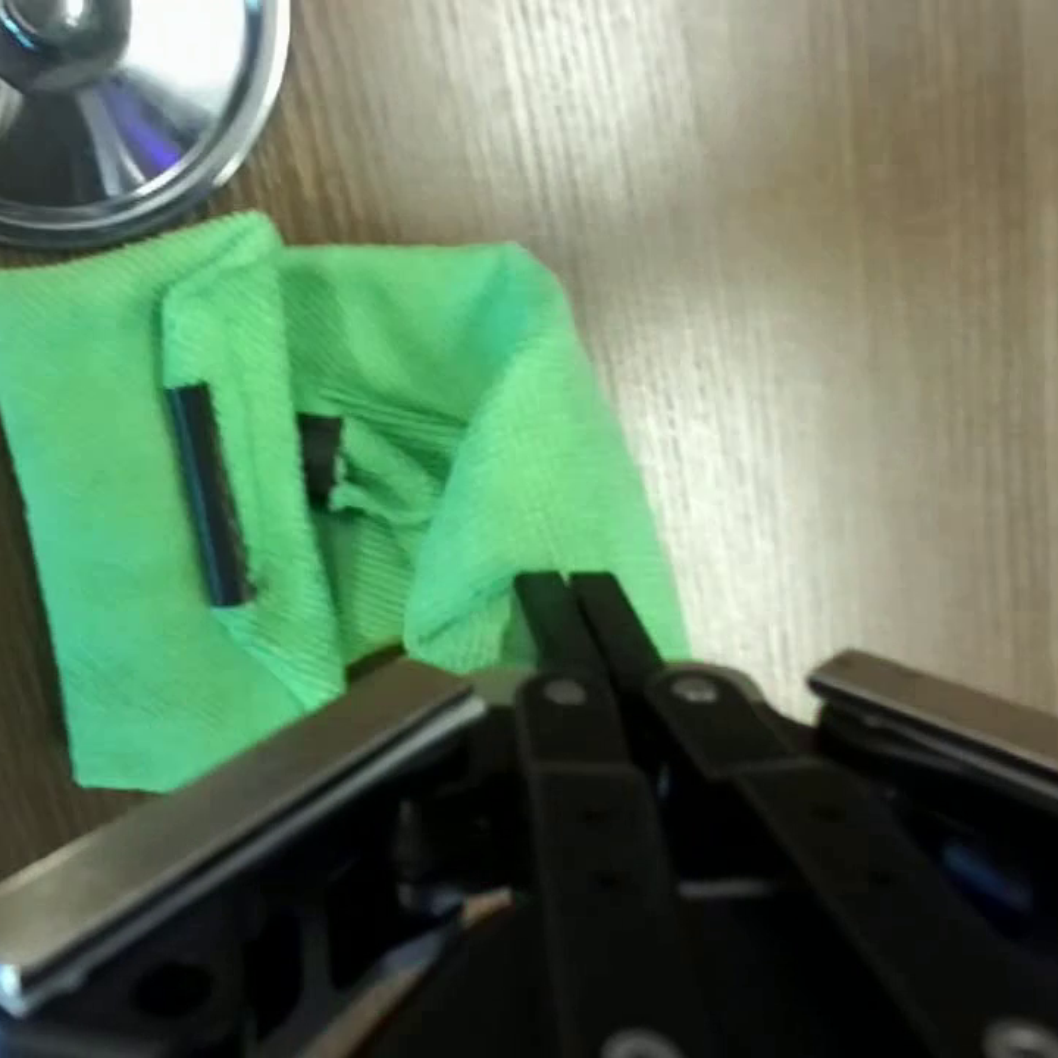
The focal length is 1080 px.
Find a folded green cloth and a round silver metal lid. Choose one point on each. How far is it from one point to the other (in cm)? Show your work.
Folded green cloth: at (263, 485), depth ≈ 23.2 cm
Round silver metal lid: at (46, 110), depth ≈ 23.0 cm
Difference across the image ≈ 9.2 cm
Depth difference = 23.2 - 23.0 = 0.2 cm
Straight-line distance = √(difference across the image² + depth difference²) = √(9.2² + 0.2²) = 9.2 cm
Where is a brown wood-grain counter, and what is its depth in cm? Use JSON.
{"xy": [927, 366], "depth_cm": 27.3}
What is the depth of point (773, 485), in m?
0.274
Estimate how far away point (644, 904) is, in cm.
8.9
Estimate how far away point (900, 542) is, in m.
0.284
